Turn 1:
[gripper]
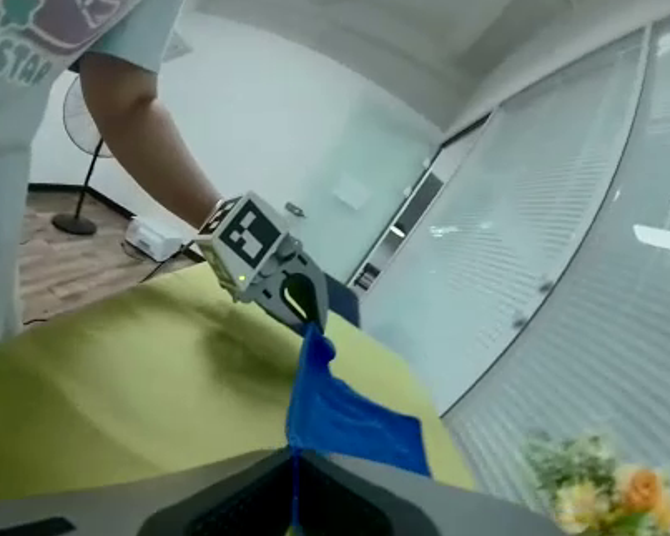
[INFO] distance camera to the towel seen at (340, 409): 281 mm
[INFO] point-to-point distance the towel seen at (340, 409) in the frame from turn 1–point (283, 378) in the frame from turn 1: 82 mm
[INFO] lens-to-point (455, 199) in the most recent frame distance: 1337 mm
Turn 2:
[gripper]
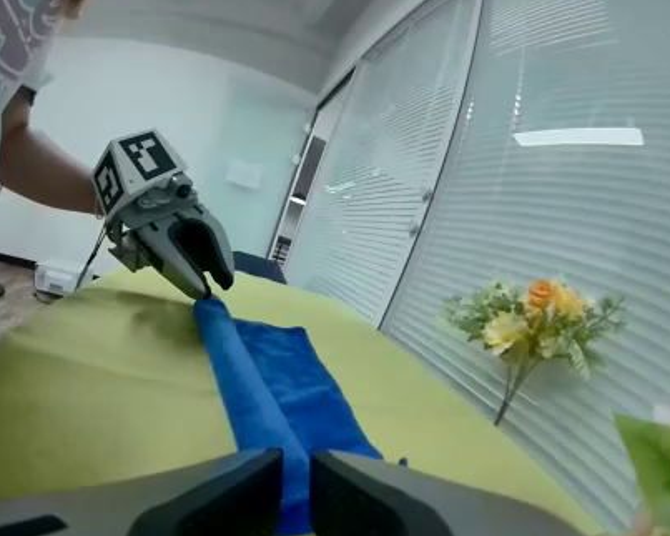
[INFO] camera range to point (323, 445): 153 mm
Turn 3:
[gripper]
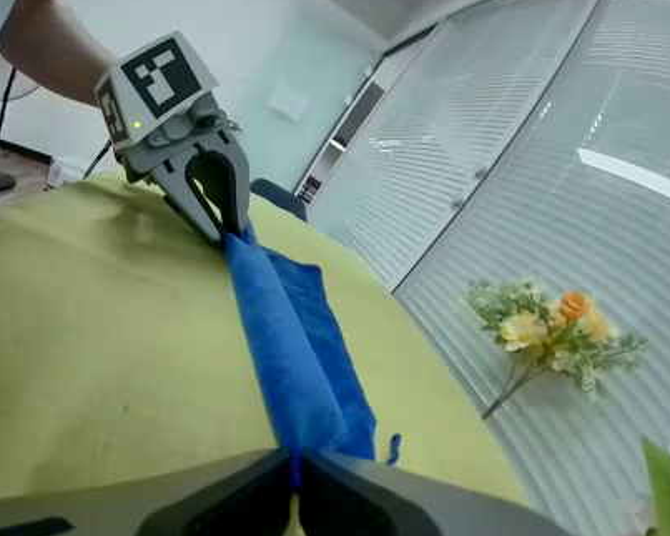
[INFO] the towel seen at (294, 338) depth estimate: 166 mm
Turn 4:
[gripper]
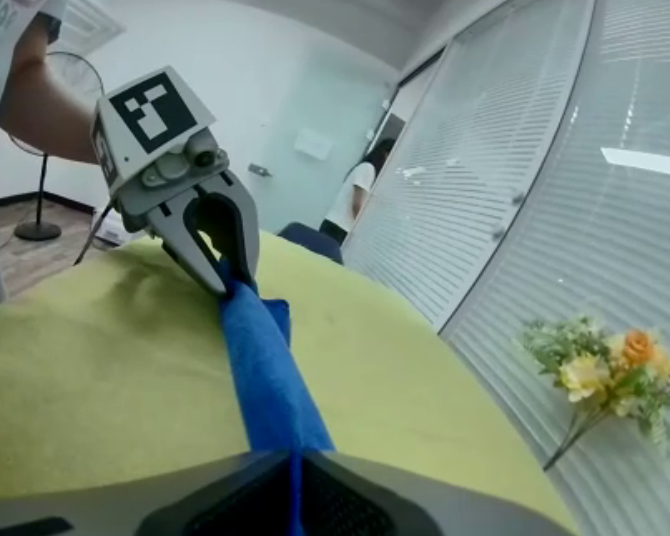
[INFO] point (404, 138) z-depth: 1499 mm
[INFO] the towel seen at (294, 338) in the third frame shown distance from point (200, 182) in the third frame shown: 240 mm
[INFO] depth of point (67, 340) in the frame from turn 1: 130 mm
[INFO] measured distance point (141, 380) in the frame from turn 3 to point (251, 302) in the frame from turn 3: 105 mm
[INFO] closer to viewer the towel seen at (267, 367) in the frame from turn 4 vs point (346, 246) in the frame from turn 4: The towel seen at (267, 367) in the frame from turn 4
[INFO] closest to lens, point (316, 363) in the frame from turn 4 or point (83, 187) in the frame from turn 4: Point (316, 363) in the frame from turn 4
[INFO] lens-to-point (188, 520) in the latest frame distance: 31 mm
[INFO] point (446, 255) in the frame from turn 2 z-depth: 568 mm
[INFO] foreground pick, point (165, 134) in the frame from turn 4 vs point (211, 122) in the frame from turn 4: Point (165, 134) in the frame from turn 4
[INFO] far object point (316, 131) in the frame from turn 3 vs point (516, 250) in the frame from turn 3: Point (316, 131) in the frame from turn 3
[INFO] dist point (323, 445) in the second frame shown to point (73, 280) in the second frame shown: 2510 mm
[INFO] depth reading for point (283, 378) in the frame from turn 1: 280 mm
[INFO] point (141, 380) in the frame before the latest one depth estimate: 85 mm
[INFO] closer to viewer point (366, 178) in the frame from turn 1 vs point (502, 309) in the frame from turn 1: Point (502, 309) in the frame from turn 1
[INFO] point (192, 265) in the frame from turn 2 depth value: 250 mm
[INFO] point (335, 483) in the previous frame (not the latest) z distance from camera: 64 mm
